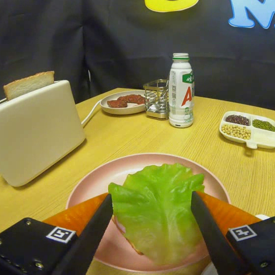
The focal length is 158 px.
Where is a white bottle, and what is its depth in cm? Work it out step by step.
Pixel: (181, 92)
Edges: (168, 90), (194, 90)
Span in pixels = 194 - 168 = 26 px
Physical span ≈ 6.0 cm
Distance = focal length × physical span / span in pixels = 158 × 6.0 / 26 = 36.5 cm
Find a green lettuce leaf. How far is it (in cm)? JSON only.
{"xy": [156, 207], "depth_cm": 13.8}
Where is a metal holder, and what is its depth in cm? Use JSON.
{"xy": [156, 98], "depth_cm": 42.1}
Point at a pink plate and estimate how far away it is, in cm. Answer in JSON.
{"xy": [91, 184], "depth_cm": 20.8}
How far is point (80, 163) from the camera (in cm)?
28.1
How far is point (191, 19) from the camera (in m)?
0.483
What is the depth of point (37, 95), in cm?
20.7
